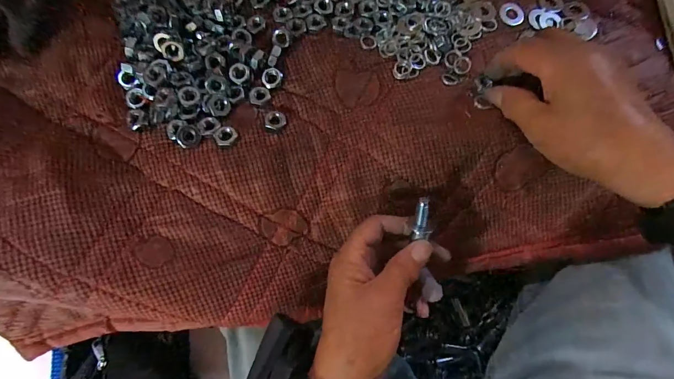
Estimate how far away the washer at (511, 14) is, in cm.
29.1
